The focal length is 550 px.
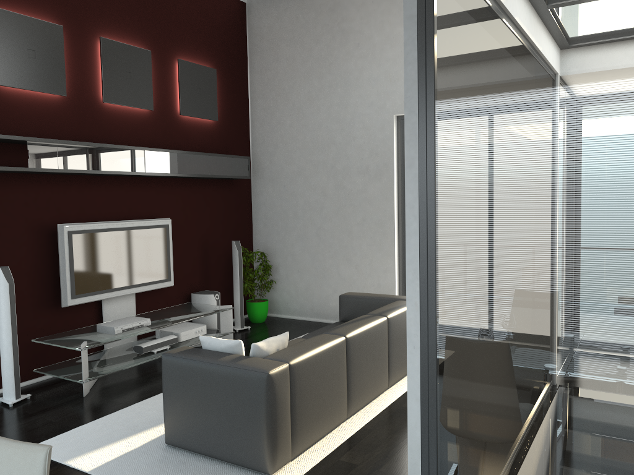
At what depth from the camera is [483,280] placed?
182 cm

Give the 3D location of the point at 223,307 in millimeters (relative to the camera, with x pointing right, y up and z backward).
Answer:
(-1091, -822, -6426)

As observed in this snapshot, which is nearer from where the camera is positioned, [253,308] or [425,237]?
[425,237]

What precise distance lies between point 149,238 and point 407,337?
4732mm

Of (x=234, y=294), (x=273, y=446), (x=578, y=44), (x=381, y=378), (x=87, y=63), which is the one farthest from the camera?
(x=234, y=294)

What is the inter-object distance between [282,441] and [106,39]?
4.58 m

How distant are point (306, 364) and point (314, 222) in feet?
13.2

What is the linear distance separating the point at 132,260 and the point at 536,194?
503 centimetres

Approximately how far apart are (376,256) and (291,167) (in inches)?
68.7

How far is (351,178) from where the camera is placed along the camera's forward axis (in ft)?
23.5

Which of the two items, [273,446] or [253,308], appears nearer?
[273,446]

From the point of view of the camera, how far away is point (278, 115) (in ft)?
25.2

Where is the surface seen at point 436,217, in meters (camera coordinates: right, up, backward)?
(0.41, 0.07, -1.89)

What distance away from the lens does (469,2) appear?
5.85 ft

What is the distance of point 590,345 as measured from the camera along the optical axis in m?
1.67

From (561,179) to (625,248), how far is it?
0.89 feet

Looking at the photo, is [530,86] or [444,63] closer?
[530,86]

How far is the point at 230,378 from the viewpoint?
11.1 feet

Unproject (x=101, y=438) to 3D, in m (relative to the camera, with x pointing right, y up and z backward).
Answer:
(-1.54, -1.44, -3.91)

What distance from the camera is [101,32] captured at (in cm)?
580

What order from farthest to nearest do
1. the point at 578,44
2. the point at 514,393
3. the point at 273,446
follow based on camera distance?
1. the point at 273,446
2. the point at 514,393
3. the point at 578,44

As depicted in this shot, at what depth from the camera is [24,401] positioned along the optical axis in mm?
4727

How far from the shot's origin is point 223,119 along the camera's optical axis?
746 cm
